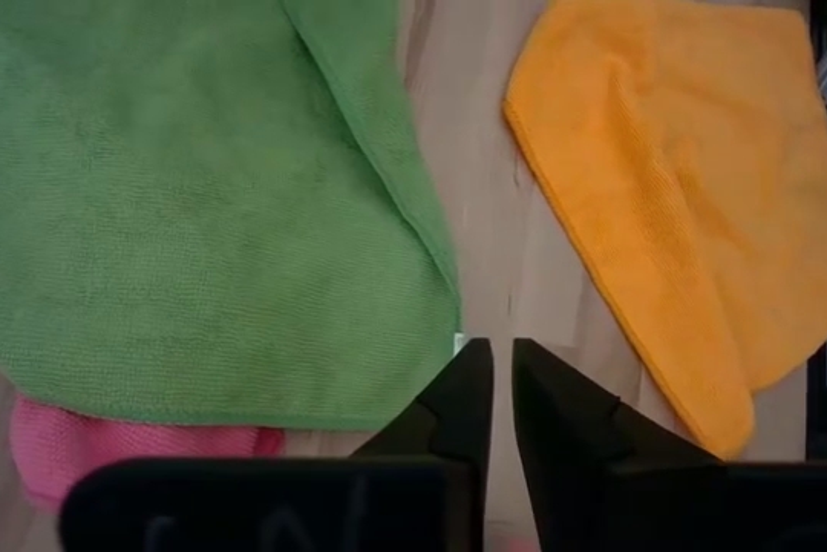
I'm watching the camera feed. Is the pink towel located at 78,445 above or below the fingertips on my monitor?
Below
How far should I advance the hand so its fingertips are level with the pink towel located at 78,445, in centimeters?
About 5.4 cm
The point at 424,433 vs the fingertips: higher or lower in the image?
Lower
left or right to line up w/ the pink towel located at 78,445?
Left
